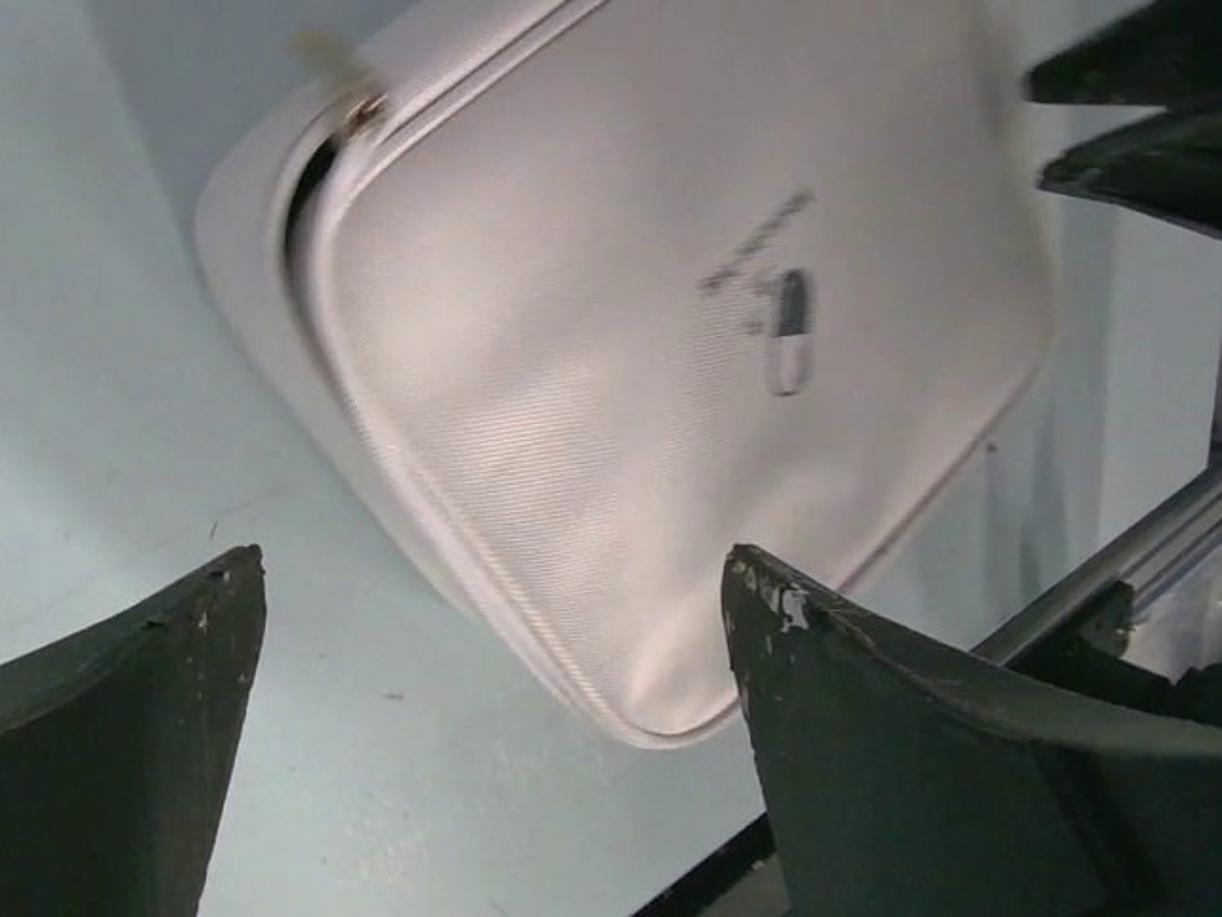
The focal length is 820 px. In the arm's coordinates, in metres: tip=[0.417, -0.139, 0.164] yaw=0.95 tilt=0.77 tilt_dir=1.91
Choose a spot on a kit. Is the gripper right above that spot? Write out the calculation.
Kit: pixel (602, 383)
Spot straight below the gripper: (273, 413)
Offset right in the picture ~ 0.071 m
Offset up in the picture ~ 0.018 m
Picture right, in the arm's axes = (cos(yaw), sin(yaw)) = (cos(0.95), sin(0.95)) = (0.582, 0.813)
Picture up, in the arm's axes = (-sin(yaw), cos(yaw)) = (-0.813, 0.582)
Move = offset right * picture right + offset up * picture up = 0.071 * (0.582, 0.813) + 0.018 * (-0.813, 0.582) = (0.027, 0.068) m
Target = tip + move = (0.417, -0.139) + (0.027, 0.068) = (0.444, -0.071) m
Length of the move = sqrt(0.027**2 + 0.068**2) = 0.073 m
Lined up (within 0.02 m)? 0.073 >= 0.02, so no
